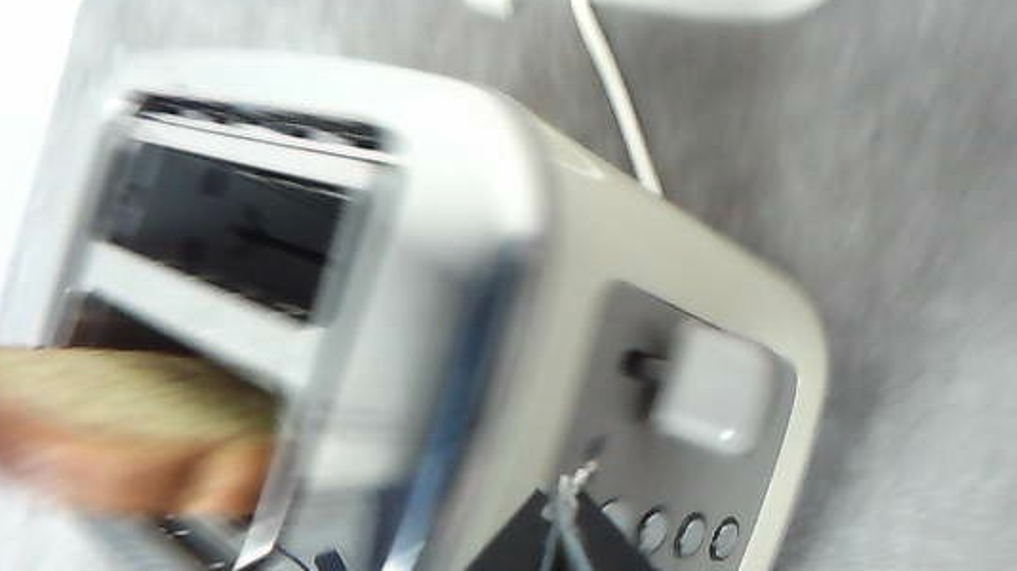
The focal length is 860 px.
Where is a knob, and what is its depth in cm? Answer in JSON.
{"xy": [713, 391], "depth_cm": 19.4}
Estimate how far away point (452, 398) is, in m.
0.18
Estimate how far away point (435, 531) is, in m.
0.18
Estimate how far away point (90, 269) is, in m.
0.29
